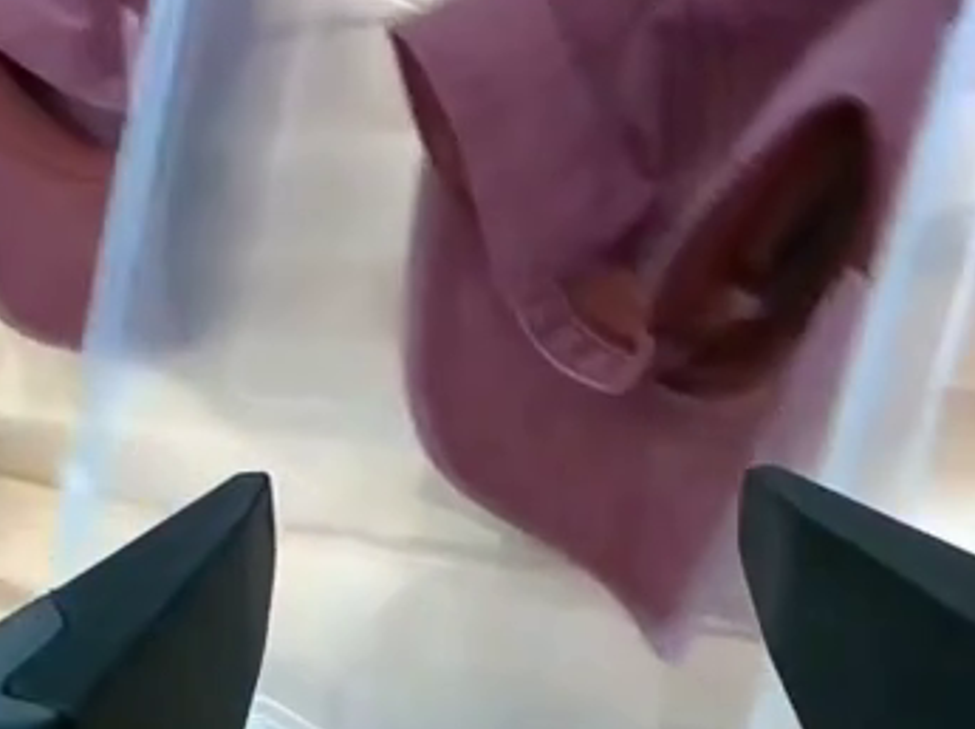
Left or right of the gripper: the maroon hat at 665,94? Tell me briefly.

My answer: right.

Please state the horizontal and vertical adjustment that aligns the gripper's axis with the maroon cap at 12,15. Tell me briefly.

Shift it 207 mm left and 58 mm up.

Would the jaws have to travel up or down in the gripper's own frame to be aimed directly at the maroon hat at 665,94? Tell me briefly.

It's up in the gripper's frame.

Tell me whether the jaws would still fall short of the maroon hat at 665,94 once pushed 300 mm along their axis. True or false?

False

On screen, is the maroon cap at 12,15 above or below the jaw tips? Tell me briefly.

In the photo, the maroon cap at 12,15 is above the jaw tips.

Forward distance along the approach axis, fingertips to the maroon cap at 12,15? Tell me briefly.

353 mm.

